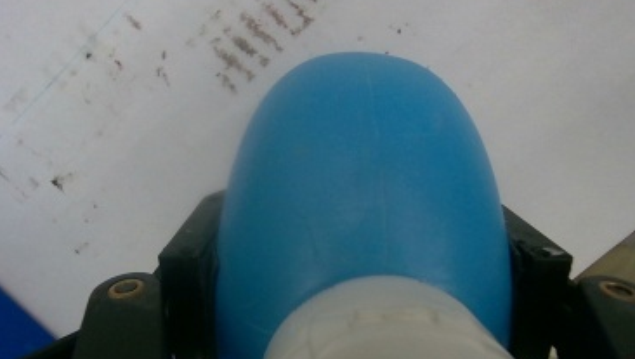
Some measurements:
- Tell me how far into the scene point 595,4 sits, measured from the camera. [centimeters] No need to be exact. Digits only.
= 21
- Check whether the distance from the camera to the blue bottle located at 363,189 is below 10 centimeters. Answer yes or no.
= yes
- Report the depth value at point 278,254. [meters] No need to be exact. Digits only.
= 0.07
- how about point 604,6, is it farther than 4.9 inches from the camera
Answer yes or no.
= yes
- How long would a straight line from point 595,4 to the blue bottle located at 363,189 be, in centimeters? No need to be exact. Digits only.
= 22
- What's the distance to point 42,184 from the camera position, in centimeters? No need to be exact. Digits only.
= 22
